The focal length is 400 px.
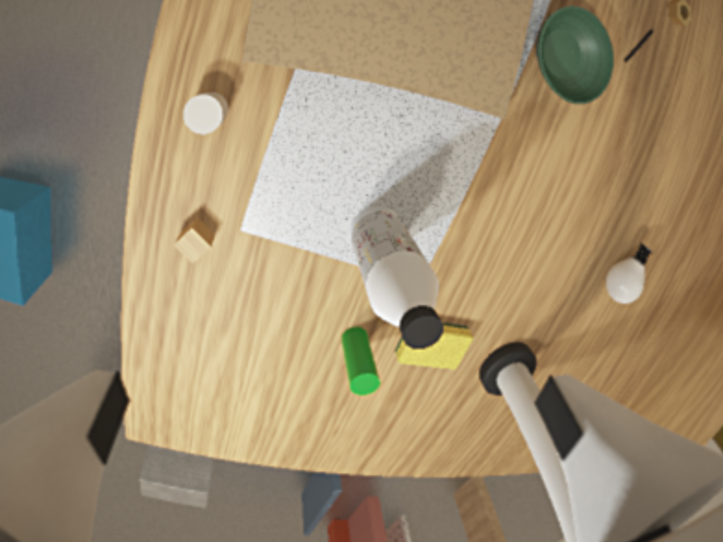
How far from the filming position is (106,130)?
1095 mm

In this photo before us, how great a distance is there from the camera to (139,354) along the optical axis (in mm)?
456

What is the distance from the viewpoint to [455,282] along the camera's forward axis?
0.48m

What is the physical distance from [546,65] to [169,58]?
0.38m

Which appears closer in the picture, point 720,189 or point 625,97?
point 625,97

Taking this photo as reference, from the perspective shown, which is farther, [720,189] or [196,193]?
[720,189]

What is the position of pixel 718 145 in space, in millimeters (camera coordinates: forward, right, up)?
(446, 581, 196)

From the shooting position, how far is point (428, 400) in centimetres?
57.8

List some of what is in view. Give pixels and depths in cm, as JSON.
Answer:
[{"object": "block", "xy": [195, 241], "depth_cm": 36.8}, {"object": "box", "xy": [392, 15], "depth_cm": 29.3}, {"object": "bottle", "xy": [396, 276], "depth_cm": 30.0}, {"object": "cylinder", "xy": [206, 111], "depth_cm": 30.4}, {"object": "bowl", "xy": [575, 54], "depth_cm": 35.3}, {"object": "sponge", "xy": [442, 352], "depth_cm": 49.8}]

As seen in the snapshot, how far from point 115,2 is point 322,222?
1.18 m

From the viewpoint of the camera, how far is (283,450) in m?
0.59

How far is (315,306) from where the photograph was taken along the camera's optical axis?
1.513 feet

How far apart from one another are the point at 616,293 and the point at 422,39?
418 millimetres

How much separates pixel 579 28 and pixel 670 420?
74.8 cm

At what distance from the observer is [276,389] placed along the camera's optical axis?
51.9cm

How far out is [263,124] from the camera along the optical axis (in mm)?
352

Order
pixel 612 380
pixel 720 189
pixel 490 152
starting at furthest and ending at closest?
pixel 612 380, pixel 720 189, pixel 490 152

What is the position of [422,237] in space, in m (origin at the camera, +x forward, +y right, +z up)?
(0.437, 0.067, 0.036)
